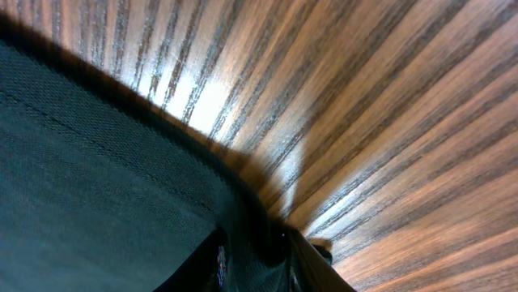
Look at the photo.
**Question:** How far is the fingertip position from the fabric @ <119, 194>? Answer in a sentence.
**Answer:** The distance separating the fabric @ <119, 194> from the fingertips is 5.2cm.

